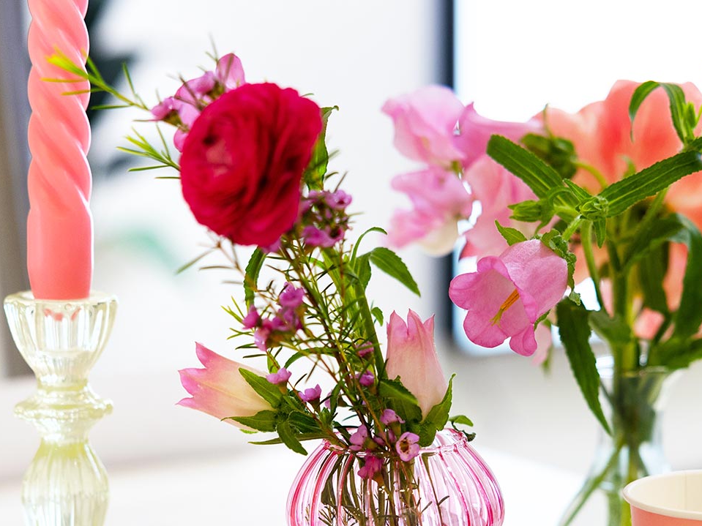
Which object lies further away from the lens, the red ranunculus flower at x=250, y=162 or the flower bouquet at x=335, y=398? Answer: The flower bouquet
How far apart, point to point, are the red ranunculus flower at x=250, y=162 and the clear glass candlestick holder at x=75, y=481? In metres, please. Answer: 0.198 m
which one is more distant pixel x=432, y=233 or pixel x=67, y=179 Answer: Pixel x=432, y=233
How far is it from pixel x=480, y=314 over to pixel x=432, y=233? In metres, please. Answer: 0.167 m
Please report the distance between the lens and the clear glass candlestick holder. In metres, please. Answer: 0.691 m
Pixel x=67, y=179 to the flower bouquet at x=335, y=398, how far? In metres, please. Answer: 0.144 m
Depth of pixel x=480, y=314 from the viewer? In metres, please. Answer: 0.629 m
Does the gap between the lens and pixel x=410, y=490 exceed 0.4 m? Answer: Yes
